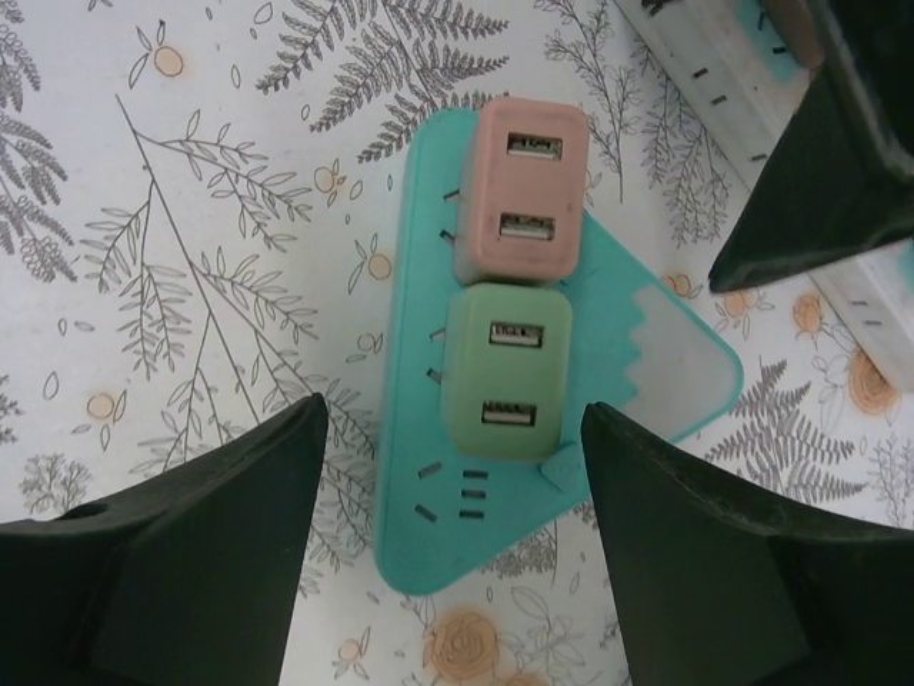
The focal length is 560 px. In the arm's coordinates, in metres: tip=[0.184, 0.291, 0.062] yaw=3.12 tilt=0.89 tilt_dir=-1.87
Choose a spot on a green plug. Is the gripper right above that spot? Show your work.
Green plug: pixel (509, 332)
Going straight down, the gripper lands at: (453, 413)
Offset right in the image ~ 0.005 m
Offset up in the image ~ 0.022 m
Image right, in the arm's axes = (cos(yaw), sin(yaw)) = (cos(3.12), sin(3.12)) = (-1.000, 0.022)
Image up, in the arm's axes = (-sin(yaw), cos(yaw)) = (-0.022, -1.000)
Move = offset right * image right + offset up * image up = 0.005 * (-1.000, 0.022) + 0.022 * (-0.022, -1.000) = (-0.005, -0.022) m
New position = tip + move = (0.184, 0.291) + (-0.005, -0.022) = (0.179, 0.269) m
Length of the move = sqrt((-0.005)**2 + (-0.022)**2) = 0.023 m
Lined up (within 0.02 m)? 0.023 >= 0.02, so no
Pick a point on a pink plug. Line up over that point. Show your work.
Pink plug: pixel (524, 167)
Going straight down, the gripper lands at: (453, 413)
Offset right in the image ~ 0.008 m
Offset up in the image ~ 0.058 m
Image right, in the arm's axes = (cos(yaw), sin(yaw)) = (cos(3.12), sin(3.12)) = (-1.000, 0.022)
Image up, in the arm's axes = (-sin(yaw), cos(yaw)) = (-0.022, -1.000)
Move = offset right * image right + offset up * image up = 0.008 * (-1.000, 0.022) + 0.058 * (-0.022, -1.000) = (-0.009, -0.058) m
New position = tip + move = (0.184, 0.291) + (-0.009, -0.058) = (0.175, 0.233) m
Length of the move = sqrt((-0.009)**2 + (-0.058)**2) = 0.059 m
Lined up before moving (within 0.02 m)? 0.059 >= 0.02, so no
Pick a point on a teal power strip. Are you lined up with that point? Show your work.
Teal power strip: pixel (646, 358)
Going straight down, the gripper lands at: (453, 413)
Offset right in the image ~ 0.068 m
Offset up in the image ~ 0.014 m
Image right, in the arm's axes = (cos(yaw), sin(yaw)) = (cos(3.12), sin(3.12)) = (-1.000, 0.022)
Image up, in the arm's axes = (-sin(yaw), cos(yaw)) = (-0.022, -1.000)
Move = offset right * image right + offset up * image up = 0.068 * (-1.000, 0.022) + 0.014 * (-0.022, -1.000) = (-0.068, -0.013) m
New position = tip + move = (0.184, 0.291) + (-0.068, -0.013) = (0.116, 0.278) m
Length of the move = sqrt((-0.068)**2 + (-0.013)**2) = 0.069 m
Lined up (within 0.02 m)? 0.069 >= 0.02, so no
